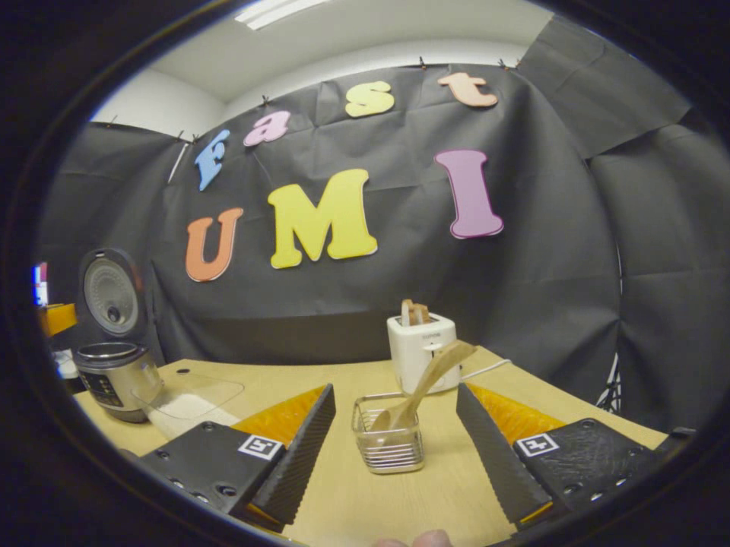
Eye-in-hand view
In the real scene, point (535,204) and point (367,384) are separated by 737 millimetres, point to point.
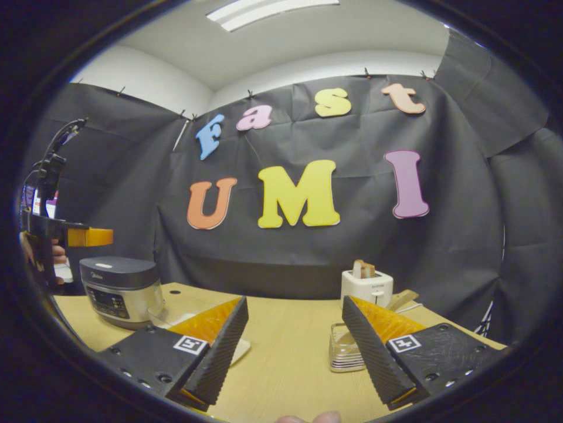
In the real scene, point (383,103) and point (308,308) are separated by 1172 millimetres, point to point.
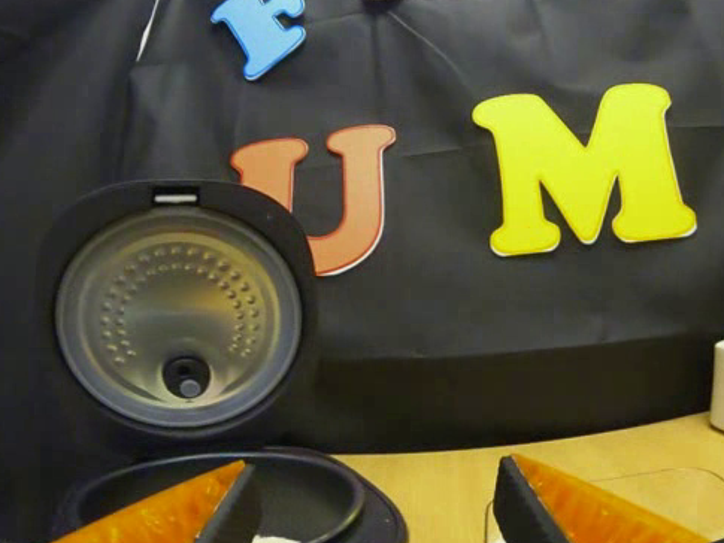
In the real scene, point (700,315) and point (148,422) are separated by 752 millimetres, point to point.
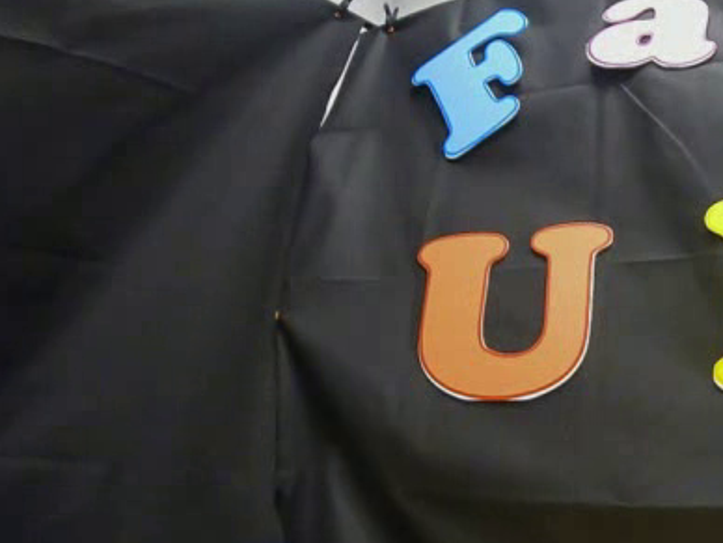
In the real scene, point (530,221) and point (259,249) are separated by 504 millimetres, point to point.
